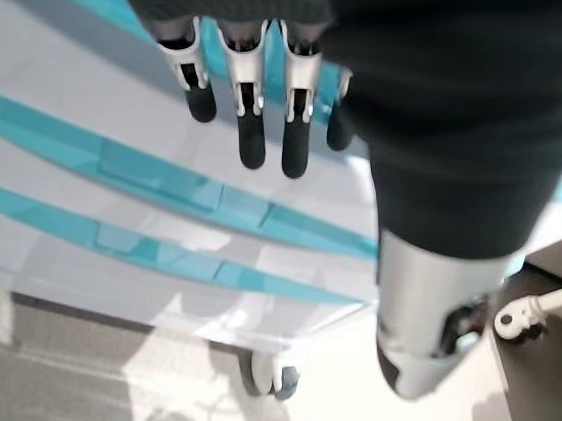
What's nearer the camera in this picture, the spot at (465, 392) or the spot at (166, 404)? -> the spot at (166, 404)
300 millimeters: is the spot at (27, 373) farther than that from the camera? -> yes
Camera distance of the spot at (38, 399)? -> 403 millimeters
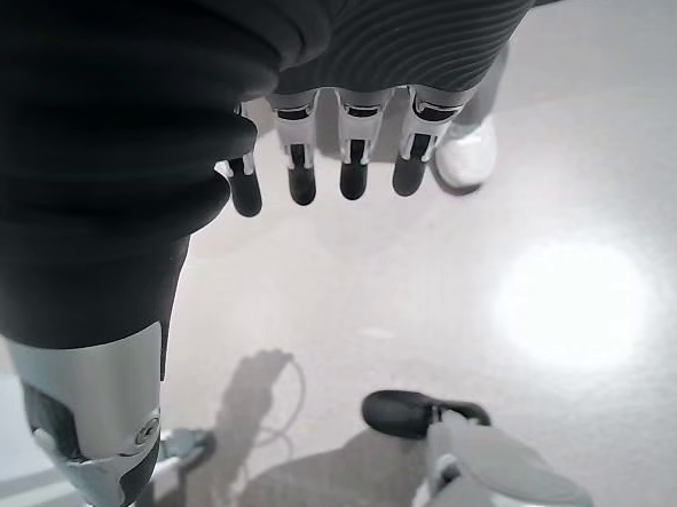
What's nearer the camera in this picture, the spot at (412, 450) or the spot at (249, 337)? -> the spot at (412, 450)
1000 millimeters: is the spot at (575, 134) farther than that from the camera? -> no
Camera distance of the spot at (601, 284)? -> 507 millimeters
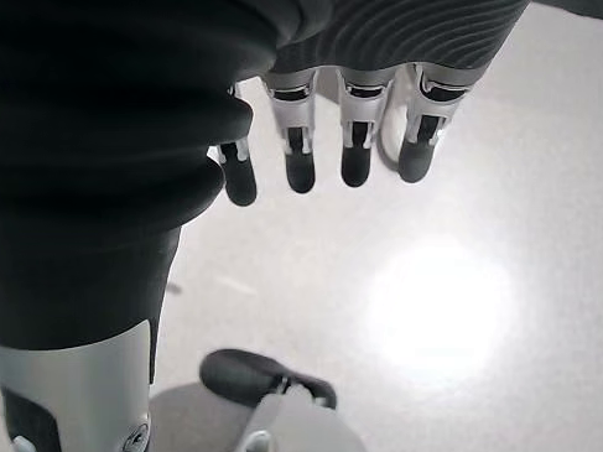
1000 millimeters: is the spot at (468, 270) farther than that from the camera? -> no
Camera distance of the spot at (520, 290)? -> 525 millimeters
